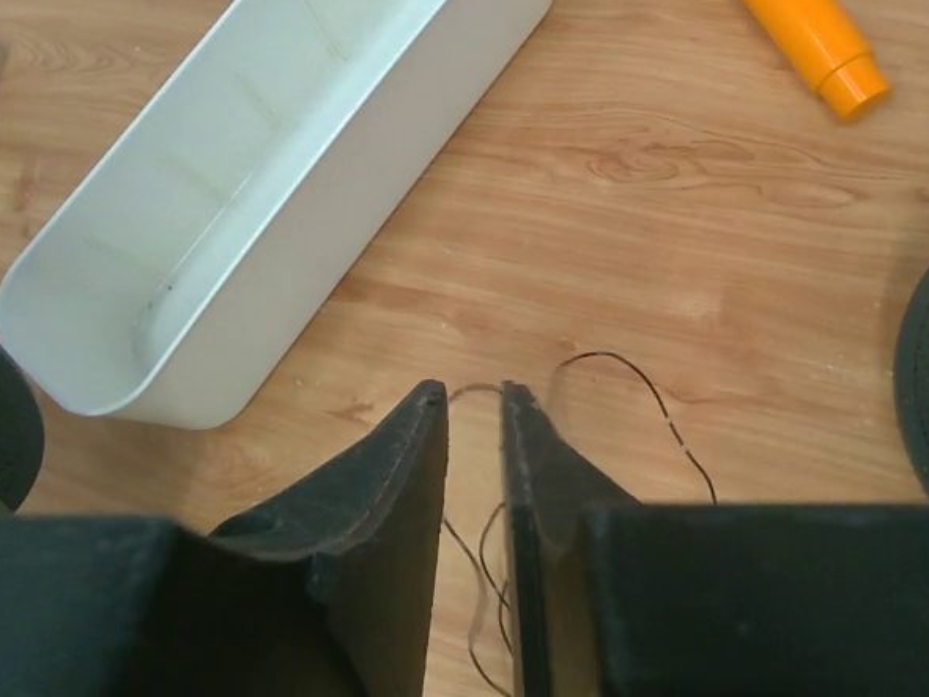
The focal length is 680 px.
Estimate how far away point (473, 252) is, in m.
0.354
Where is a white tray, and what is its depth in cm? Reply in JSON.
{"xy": [169, 283], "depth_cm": 38.3}
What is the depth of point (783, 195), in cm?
32.9
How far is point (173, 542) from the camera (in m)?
0.035
